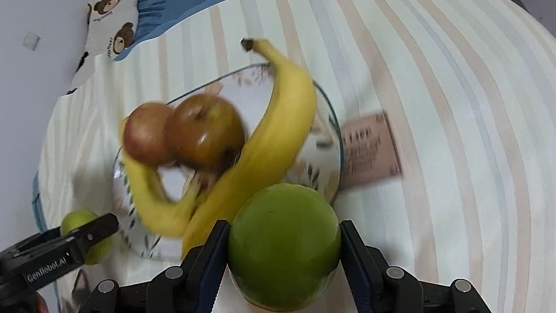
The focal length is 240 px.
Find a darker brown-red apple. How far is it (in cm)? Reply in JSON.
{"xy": [205, 136], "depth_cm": 16.0}
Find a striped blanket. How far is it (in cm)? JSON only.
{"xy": [456, 80], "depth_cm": 13.5}
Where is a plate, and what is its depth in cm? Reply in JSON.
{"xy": [316, 168], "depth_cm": 17.4}
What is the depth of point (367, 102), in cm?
16.6
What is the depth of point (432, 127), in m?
0.139
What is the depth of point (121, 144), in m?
0.256
